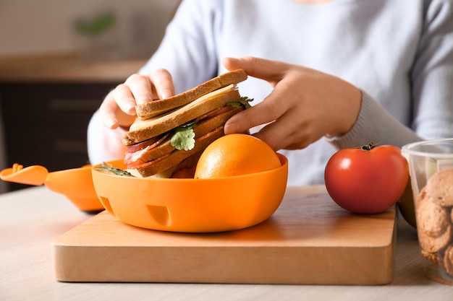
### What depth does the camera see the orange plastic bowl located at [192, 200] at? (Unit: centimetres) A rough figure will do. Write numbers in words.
Eighty-one centimetres

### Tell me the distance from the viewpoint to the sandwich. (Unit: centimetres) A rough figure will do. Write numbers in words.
Eighty-five centimetres

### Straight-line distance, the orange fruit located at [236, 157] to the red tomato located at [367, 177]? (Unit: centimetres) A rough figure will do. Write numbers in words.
Thirteen centimetres

